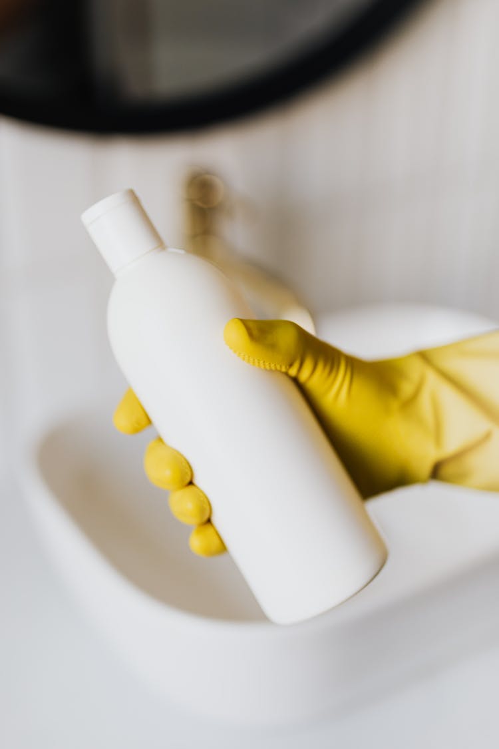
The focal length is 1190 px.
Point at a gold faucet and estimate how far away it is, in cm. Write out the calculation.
Location: (224, 256)
Endpoints: (185, 180), (310, 331)
Size in pixels = √((310 - 185)² + (331 - 180)²) = 196 px
True size ≈ 14.3 cm
Depth = focal length · true size / size in pixels = 1190 · 14.3 / 196 = 86.8 cm
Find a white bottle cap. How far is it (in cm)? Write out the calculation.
Location: (121, 229)
Endpoints: (100, 201), (140, 256)
Size in pixels = √((140 - 100)² + (256 - 201)²) = 68 px
True size ≈ 2.9 cm
Depth = focal length · true size / size in pixels = 1190 · 2.9 / 68 = 50.8 cm
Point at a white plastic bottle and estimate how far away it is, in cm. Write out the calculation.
Location: (232, 424)
Endpoints: (100, 202), (340, 600)
Size in pixels = √((340 - 100)² + (600 - 202)²) = 465 px
True size ≈ 19.7 cm
Depth = focal length · true size / size in pixels = 1190 · 19.7 / 465 = 50.4 cm
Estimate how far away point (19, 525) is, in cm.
82.7
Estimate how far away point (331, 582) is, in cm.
50.4
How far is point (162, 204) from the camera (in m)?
0.927
